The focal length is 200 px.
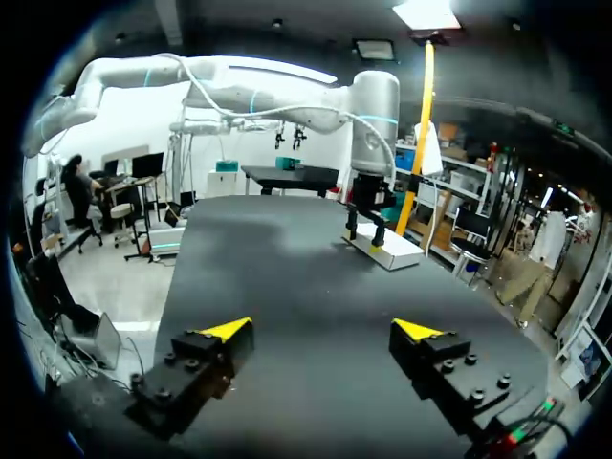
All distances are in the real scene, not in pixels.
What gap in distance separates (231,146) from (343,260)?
299.5 cm

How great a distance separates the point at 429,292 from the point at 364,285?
0.548 ft

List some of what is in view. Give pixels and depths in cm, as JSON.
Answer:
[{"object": "box", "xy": [397, 252], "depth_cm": 47.0}]

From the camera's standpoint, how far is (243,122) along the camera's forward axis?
1.894m

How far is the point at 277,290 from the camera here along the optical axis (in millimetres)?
341

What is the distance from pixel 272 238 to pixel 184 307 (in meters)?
0.310

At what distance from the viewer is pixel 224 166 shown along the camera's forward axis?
2.529 m

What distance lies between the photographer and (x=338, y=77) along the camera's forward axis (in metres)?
2.768

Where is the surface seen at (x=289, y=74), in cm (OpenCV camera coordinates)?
(-54.1, -302.4, 253.9)

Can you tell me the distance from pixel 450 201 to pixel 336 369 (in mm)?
2725

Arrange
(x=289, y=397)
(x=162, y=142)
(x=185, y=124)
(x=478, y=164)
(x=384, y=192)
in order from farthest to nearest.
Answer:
1. (x=162, y=142)
2. (x=478, y=164)
3. (x=185, y=124)
4. (x=384, y=192)
5. (x=289, y=397)

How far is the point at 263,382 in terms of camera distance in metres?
0.184

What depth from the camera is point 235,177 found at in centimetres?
267.9

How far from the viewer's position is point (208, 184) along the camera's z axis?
2552mm

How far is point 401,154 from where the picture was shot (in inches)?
118.99

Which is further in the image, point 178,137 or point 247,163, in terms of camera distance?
point 247,163

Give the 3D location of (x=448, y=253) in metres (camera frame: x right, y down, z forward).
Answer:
(1.812, 0.118, 2.422)

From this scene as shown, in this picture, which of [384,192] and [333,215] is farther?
[333,215]
